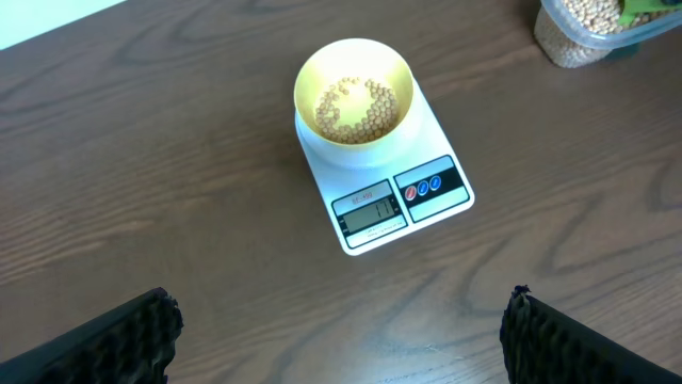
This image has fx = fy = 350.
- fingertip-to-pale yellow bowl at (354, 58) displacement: 1 cm to the right, 4 cm up and 32 cm forward
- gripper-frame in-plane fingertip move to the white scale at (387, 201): 5 cm to the right and 10 cm down
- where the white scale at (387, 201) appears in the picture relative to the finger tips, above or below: above
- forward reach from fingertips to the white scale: 26 cm
